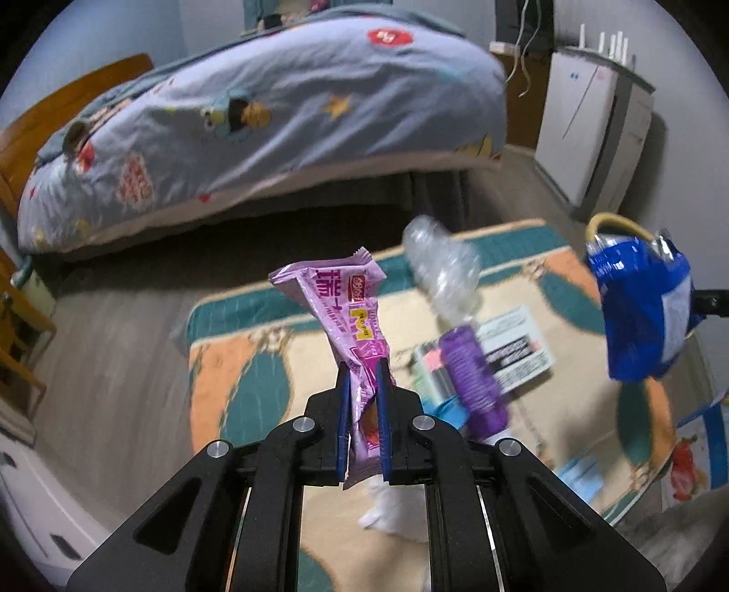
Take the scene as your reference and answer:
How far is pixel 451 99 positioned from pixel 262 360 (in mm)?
428

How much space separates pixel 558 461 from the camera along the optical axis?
0.176 meters

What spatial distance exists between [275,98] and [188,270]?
21.35 inches

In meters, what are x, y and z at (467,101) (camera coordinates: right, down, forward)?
(0.151, -0.294, 0.317)

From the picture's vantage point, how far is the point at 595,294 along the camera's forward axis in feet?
0.907

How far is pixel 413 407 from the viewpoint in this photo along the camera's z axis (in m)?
0.087

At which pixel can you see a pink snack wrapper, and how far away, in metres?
[339,296], 0.141 metres

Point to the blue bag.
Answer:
[644, 310]

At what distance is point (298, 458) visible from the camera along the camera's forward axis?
2.55 inches

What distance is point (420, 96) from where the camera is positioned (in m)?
0.331

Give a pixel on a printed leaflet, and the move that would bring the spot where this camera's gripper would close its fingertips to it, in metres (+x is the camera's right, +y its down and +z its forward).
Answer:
(515,345), offset (0.140, 0.007, 0.102)

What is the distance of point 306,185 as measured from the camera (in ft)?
1.525

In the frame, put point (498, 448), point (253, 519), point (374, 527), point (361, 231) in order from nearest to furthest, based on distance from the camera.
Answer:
point (253, 519) < point (498, 448) < point (374, 527) < point (361, 231)

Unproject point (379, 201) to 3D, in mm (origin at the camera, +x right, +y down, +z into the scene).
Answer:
(28, -197, 531)

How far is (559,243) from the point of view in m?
0.333

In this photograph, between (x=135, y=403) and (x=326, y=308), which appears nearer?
(x=326, y=308)

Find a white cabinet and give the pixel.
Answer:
[587,119]

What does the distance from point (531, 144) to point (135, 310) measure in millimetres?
1832

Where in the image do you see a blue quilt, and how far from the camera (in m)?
[273,114], 0.393 m

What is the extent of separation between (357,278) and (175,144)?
57.8 centimetres

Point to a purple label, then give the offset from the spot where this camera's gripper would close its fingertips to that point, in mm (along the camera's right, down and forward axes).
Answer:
(469, 364), offset (79, 13, 68)

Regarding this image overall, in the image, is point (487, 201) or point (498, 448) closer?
point (498, 448)

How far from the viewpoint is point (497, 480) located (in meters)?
0.057
